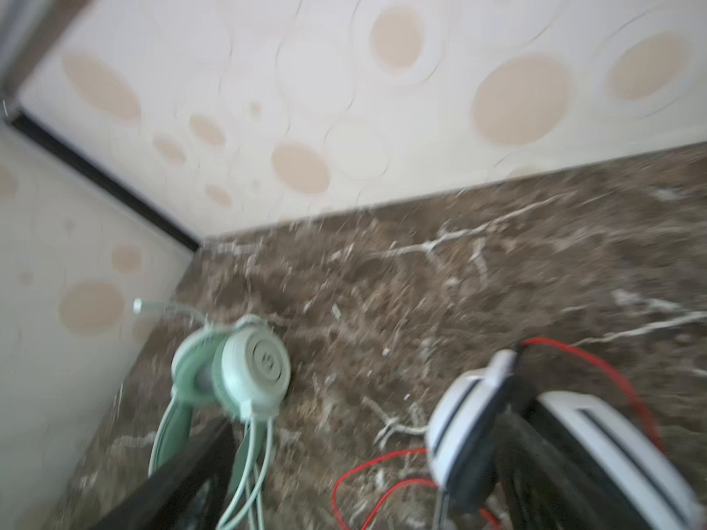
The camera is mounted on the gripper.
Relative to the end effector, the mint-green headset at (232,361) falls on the left.
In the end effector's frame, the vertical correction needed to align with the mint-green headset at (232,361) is 6.2 inches down.
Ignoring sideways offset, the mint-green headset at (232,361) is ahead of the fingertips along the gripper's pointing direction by 7.6 inches.
